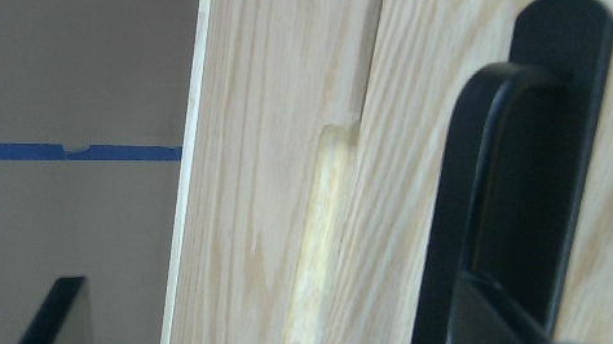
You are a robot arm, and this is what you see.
How far is the handle at pixel (x=314, y=281) laterally from where the fingertips are?
24 millimeters right.

how far do I still have to push forward to be even with the handle at pixel (x=314, y=281)
The handle at pixel (x=314, y=281): 91 millimeters.

